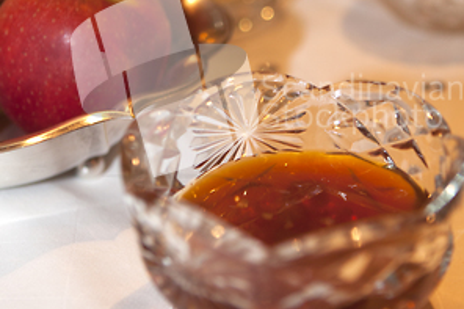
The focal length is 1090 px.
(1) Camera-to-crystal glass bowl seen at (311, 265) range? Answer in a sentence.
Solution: In this image, the depth of the crystal glass bowl seen at (311, 265) is roughly 38.5 centimetres.
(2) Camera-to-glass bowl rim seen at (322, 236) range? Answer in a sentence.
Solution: In this image, the depth of the glass bowl rim seen at (322, 236) is roughly 38.3 centimetres.
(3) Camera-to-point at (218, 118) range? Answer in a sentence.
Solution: In this image, the depth of the point at (218, 118) is roughly 50.2 centimetres.
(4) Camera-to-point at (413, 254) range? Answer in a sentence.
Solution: In this image, the depth of the point at (413, 254) is roughly 39.7 centimetres.
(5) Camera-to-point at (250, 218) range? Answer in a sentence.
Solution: In this image, the depth of the point at (250, 218) is roughly 46.0 centimetres.
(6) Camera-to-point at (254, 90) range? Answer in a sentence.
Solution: In this image, the depth of the point at (254, 90) is roughly 50.4 centimetres.
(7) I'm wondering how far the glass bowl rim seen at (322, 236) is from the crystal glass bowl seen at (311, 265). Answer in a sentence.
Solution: Taking depth into account, the crystal glass bowl seen at (311, 265) and the glass bowl rim seen at (322, 236) are 1.2 centimetres apart.
